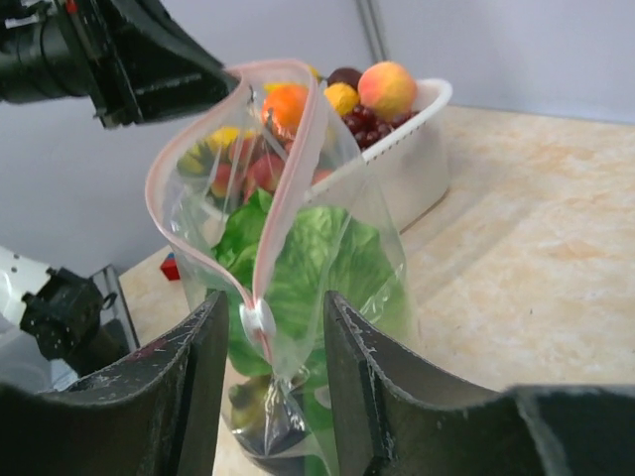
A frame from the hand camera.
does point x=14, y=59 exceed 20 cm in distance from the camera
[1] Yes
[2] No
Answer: 1
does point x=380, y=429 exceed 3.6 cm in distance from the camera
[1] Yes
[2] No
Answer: 1
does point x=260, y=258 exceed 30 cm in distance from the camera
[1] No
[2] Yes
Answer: 1
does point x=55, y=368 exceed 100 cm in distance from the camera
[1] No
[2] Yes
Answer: 1
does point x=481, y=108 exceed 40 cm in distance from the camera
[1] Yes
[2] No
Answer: 1
